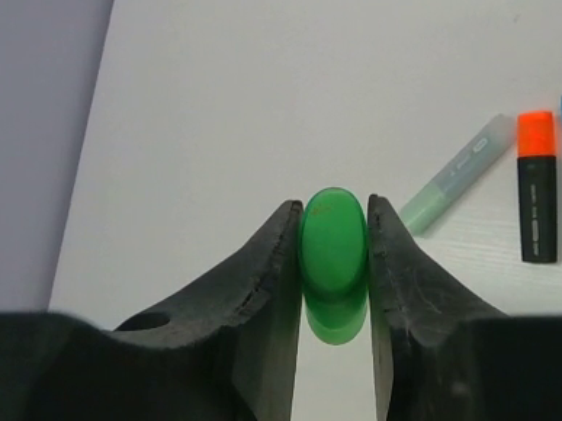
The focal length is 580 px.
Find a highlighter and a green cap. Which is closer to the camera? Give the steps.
Highlighter: at (536, 161), depth ≈ 39.1 cm
Green cap: at (333, 234), depth ≈ 12.7 cm
Depths: 12.7 < 39.1
Closer to the camera: green cap
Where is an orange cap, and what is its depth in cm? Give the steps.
Pixel: (536, 125)
Endpoints: (536, 112), (536, 156)
Size in pixels = 156 − 112 = 44 px
Real size ≈ 3.1 cm
Depth = focal length × real size / size in pixels = 580 × 3.1 / 44 = 40.9 cm
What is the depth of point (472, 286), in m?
0.415
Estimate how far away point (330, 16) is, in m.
0.570
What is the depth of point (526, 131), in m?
0.401
